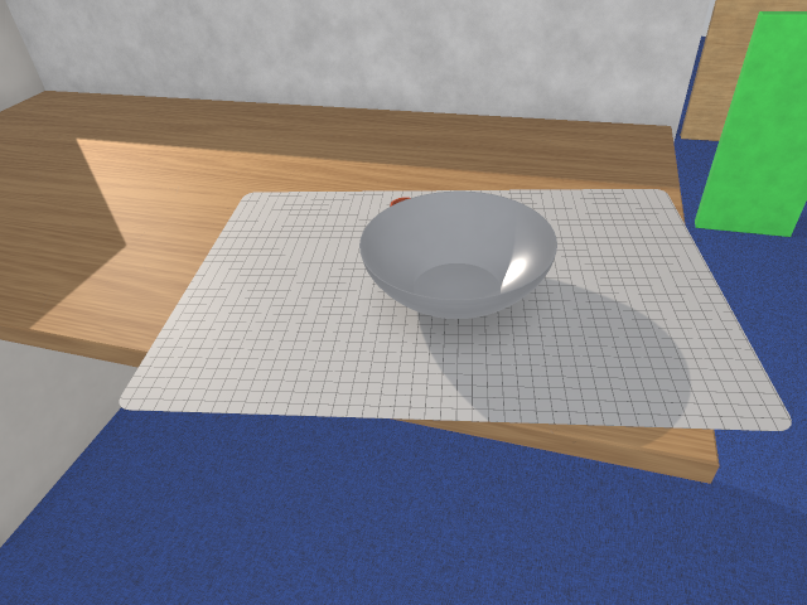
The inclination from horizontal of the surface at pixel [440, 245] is 41°.
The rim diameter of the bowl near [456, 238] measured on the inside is 21.0 cm.
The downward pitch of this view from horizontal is 39°.
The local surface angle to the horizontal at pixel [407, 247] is 44°.
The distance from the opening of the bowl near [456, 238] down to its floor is 6.9 cm.
